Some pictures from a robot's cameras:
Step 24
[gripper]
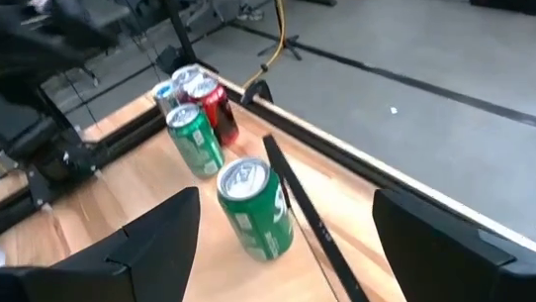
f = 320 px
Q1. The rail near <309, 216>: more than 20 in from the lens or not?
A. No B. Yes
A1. A. No

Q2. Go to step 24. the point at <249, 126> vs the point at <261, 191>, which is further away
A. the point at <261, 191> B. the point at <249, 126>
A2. B. the point at <249, 126>

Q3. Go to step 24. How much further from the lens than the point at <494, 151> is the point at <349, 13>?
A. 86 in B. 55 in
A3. B. 55 in

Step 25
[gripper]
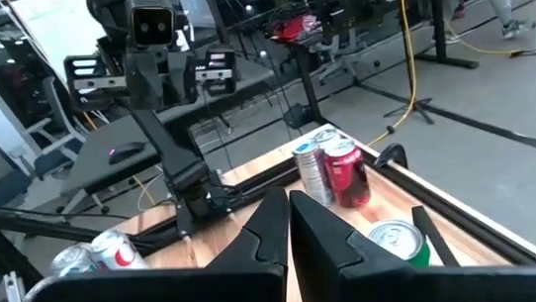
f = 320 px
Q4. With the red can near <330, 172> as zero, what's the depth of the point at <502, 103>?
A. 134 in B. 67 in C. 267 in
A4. B. 67 in

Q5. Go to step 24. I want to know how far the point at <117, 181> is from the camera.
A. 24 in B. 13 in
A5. A. 24 in

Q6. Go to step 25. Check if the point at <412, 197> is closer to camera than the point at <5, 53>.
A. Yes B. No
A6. A. Yes

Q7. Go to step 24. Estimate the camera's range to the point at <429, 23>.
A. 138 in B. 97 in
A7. B. 97 in

